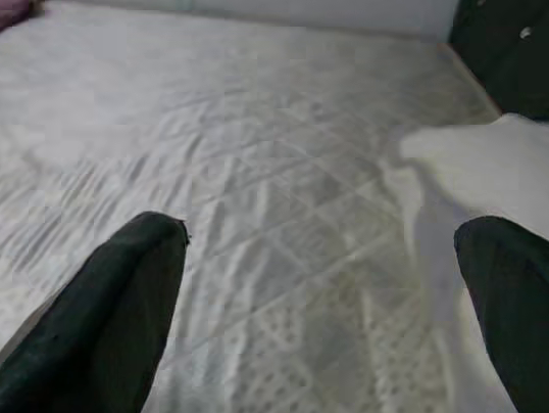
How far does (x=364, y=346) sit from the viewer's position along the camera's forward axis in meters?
0.468

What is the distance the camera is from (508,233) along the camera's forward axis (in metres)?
0.084

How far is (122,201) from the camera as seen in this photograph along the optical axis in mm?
619

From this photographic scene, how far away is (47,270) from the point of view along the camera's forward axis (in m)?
0.516

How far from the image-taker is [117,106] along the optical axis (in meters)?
0.837

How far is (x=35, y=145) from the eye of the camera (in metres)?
0.719

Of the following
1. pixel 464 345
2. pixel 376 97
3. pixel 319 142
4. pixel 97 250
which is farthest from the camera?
pixel 376 97

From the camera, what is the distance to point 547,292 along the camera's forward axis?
0.068m

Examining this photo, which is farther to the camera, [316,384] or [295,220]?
[295,220]

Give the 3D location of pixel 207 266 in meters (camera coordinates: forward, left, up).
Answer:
(0.534, 0.084, -0.076)

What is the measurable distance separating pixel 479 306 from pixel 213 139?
0.706m

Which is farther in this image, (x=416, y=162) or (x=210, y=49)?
(x=210, y=49)

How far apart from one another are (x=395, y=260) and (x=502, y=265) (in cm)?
50.9

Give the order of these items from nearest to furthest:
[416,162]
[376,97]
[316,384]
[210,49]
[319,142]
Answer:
[316,384] < [416,162] < [319,142] < [376,97] < [210,49]

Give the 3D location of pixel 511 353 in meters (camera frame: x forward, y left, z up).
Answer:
(0.079, -0.046, -0.029)

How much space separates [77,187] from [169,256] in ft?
2.020

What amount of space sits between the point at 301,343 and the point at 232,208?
0.241 metres

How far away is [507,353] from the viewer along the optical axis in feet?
0.266

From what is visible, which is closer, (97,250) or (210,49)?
(97,250)

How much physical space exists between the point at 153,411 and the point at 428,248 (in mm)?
340

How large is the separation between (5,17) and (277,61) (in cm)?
71.8

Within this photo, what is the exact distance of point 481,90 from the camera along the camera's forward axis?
998 mm

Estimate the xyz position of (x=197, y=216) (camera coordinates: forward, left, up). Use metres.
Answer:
(0.605, 0.110, -0.014)
